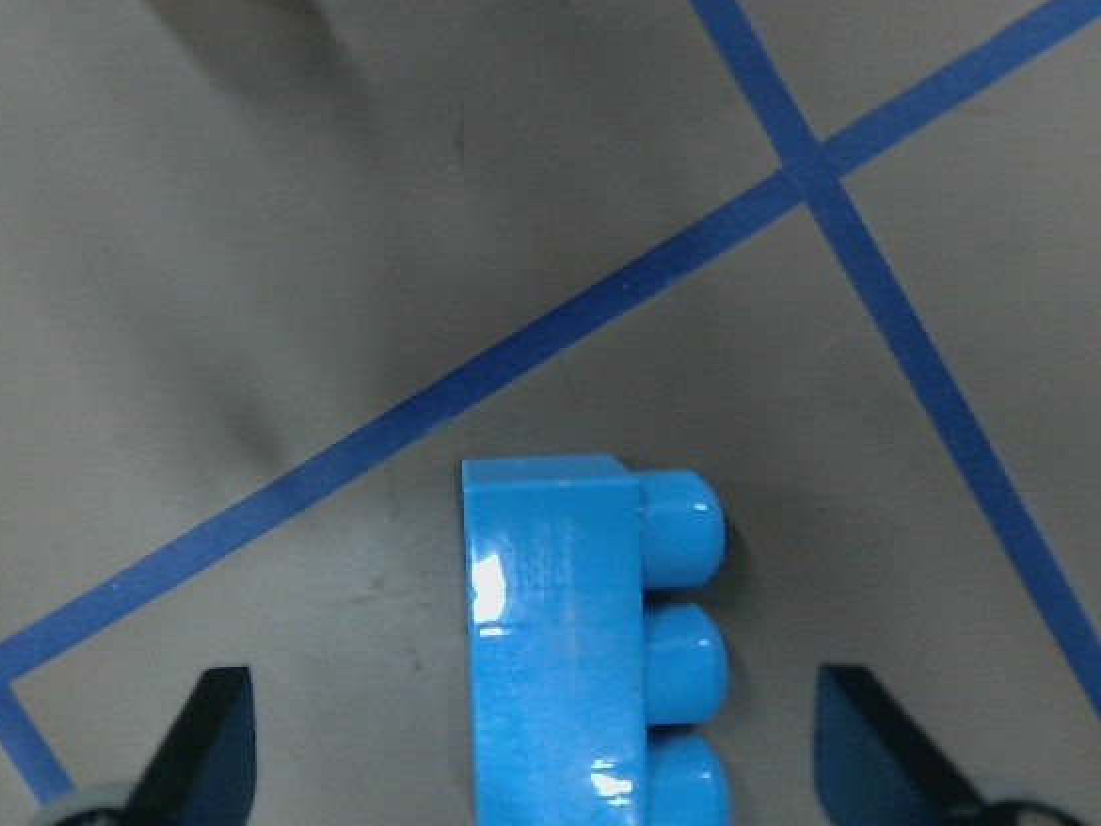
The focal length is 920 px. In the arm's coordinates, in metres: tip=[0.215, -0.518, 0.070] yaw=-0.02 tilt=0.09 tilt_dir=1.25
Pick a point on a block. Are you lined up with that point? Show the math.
Block: at (554, 647)
Going straight down, the gripper lands at: (524, 613)
Gap right in the picture ≈ 0.006 m
Gap up in the picture ≈ -0.008 m
Picture right, in the arm's axes = (cos(yaw), sin(yaw)) = (cos(-0.02), sin(-0.02)) = (1.000, -0.020)
Picture up, in the arm's axes = (-sin(yaw), cos(yaw)) = (0.020, 1.000)
Move = gap right × picture right + gap up × picture up = 0.006 × (1.000, -0.020) + (-0.008) × (0.020, 1.000) = (0.006, -0.008) m
Goal = tip + move = (0.215, -0.518) + (0.006, -0.008) = (0.221, -0.526) m
Length of the move = √(0.006² + (-0.008)²) = 0.010 m
Lined up (within 0.02 m)? 0.010 < 0.02, so yes
